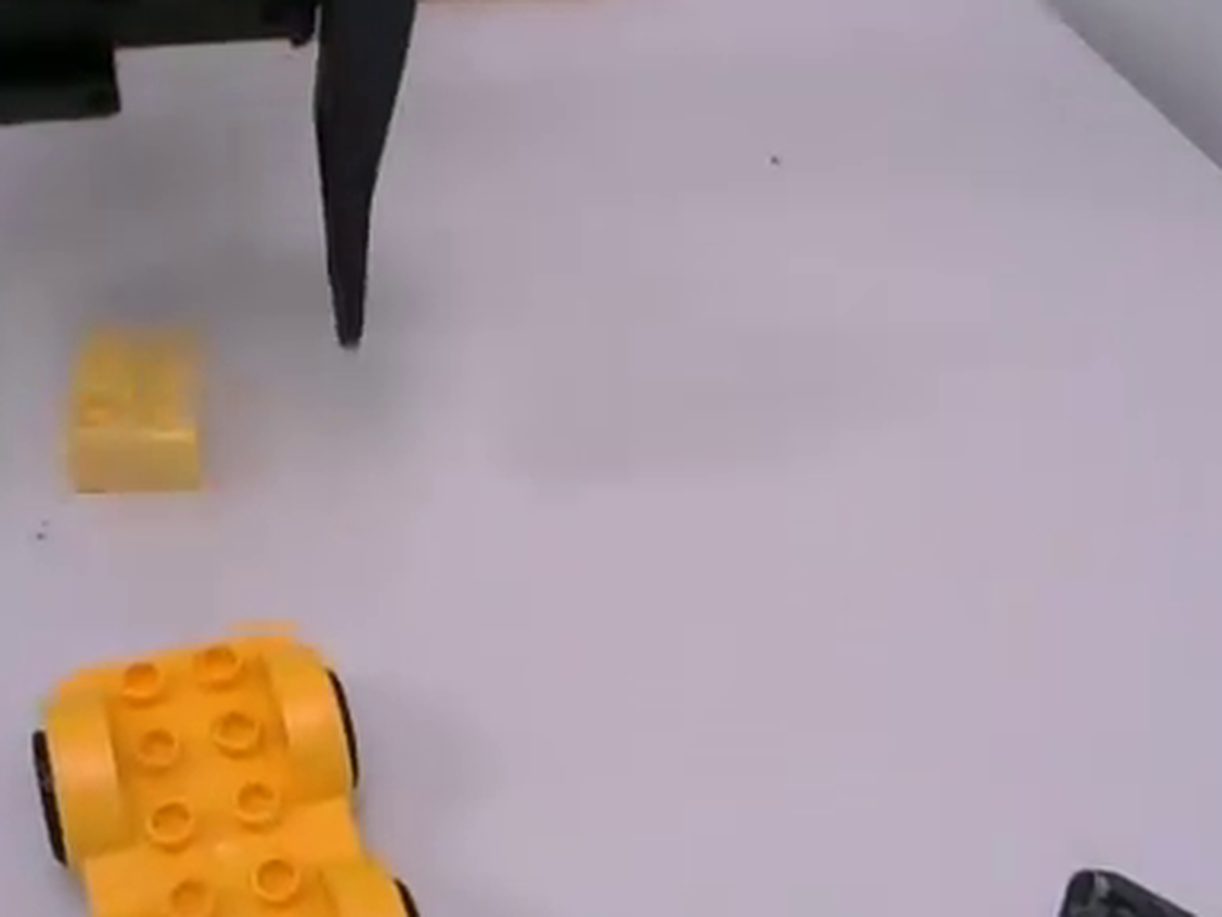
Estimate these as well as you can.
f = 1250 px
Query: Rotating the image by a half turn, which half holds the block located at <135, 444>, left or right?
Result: right
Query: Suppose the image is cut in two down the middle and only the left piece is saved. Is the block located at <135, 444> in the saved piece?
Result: yes
